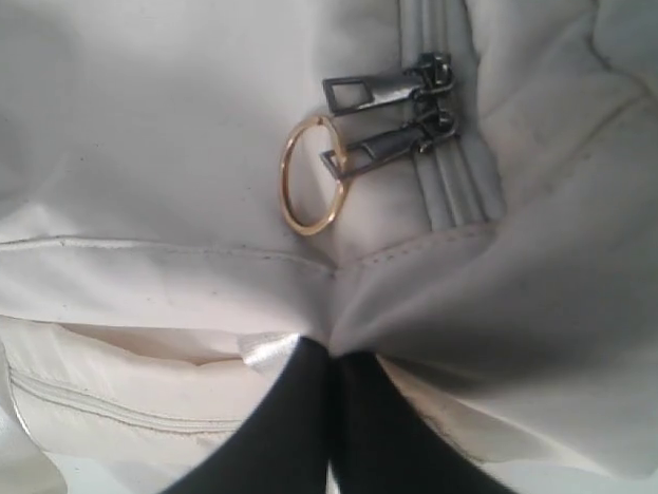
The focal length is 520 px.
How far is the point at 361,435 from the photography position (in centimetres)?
7.6

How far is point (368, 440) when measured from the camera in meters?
0.07

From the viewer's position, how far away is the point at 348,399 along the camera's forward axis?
0.09 metres

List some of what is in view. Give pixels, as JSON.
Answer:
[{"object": "thin gold ring", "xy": [311, 177]}]

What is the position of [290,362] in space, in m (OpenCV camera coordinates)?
(-0.007, 0.021, 0.098)

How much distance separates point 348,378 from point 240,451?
0.03 m

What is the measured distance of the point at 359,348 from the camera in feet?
0.35

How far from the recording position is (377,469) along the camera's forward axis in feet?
0.22

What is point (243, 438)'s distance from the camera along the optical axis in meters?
0.07

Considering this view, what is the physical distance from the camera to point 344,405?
87mm

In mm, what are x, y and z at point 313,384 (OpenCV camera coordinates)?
(-3, 24, 91)

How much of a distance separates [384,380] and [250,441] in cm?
2.8

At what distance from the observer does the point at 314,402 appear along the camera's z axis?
8.6 cm
